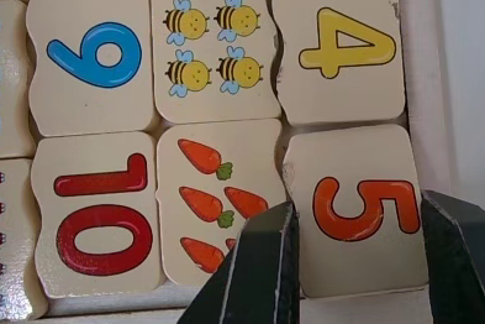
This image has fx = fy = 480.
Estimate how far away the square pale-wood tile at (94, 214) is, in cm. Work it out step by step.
Real size ≈ 3.5 cm
Edges: (90, 136), (100, 293)
Size in the image = √((100 − 90)² + (293 − 136)²) = 157 px
Depth = focal length × real size / size in the image = 480 × 3.5 / 157 = 10.7 cm
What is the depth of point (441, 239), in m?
0.087
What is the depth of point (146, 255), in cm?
10.5
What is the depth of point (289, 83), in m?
0.106
